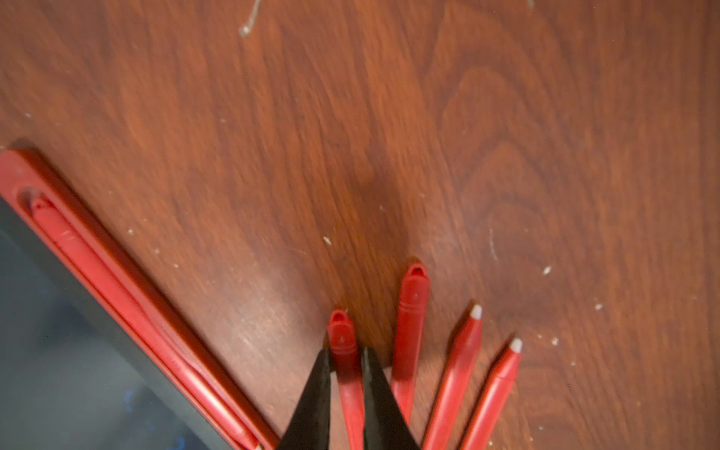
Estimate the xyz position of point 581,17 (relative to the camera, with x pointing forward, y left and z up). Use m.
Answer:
(0.064, -0.059, 0.049)

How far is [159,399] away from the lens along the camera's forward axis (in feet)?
0.329

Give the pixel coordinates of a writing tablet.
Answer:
(47, 331)

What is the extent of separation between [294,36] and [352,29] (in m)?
0.015

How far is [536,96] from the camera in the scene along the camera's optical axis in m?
0.069

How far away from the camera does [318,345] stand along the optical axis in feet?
0.304

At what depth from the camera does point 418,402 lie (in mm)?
101

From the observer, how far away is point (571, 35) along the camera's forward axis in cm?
6.5

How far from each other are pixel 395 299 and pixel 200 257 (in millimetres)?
66

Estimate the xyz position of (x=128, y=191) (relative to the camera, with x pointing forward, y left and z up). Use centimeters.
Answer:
(7.8, 6.8, 0.9)

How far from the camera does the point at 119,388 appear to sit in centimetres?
9.8

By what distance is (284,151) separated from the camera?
74 mm

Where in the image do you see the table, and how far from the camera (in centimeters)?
(506, 117), 7.1 centimeters

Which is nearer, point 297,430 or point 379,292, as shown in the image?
point 297,430

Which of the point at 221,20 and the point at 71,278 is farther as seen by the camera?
the point at 71,278

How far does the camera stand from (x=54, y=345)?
3.67 inches

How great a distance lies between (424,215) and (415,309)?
0.029 m

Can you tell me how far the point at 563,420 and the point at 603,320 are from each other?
0.149 feet
